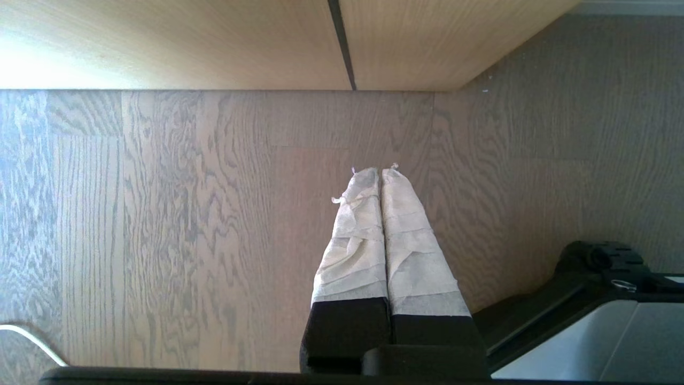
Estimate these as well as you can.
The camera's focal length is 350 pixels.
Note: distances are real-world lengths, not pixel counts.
**Question:** If I drew a straight line from the point at x=559, y=48 to the point at x=650, y=97, how long would it be?
**Answer:** Approximately 16.0 cm.

**Question:** From where this photo was taken, how far away is the point at x=484, y=129?
**Answer:** It's 55.2 cm away.

**Question:** What's the 3D distance the point at x=69, y=184 to the point at x=71, y=267?
**Answer:** Roughly 15.4 cm in a straight line.

**Question:** Need depth of the point at x=559, y=48 from the camera.
**Answer:** Roughly 52.9 cm from the viewpoint.

**Question:** What's farther from the viewpoint: the point at x=650, y=97 or the point at x=69, y=184?
**Answer:** The point at x=69, y=184 is the more distant one.

**Question:** Can you tell how far the point at x=71, y=267 is from the camera?
**Answer:** I'd say 63.2 cm.

